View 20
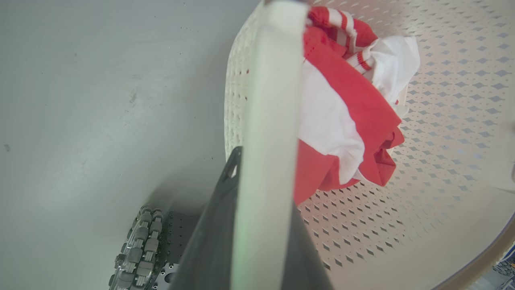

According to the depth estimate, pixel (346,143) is 6.5 inches from the camera.
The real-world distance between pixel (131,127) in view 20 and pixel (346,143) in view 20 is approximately 10.7 inches.
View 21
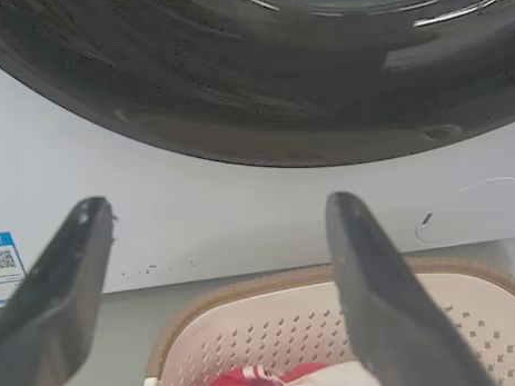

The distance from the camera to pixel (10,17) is 10.1 inches.
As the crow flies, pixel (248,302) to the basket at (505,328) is 8.2 inches.
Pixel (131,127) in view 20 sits 10.7 inches from the camera.
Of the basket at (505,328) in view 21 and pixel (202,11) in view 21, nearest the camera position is pixel (202,11) in view 21.
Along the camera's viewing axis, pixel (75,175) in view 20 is 10.4 inches out.
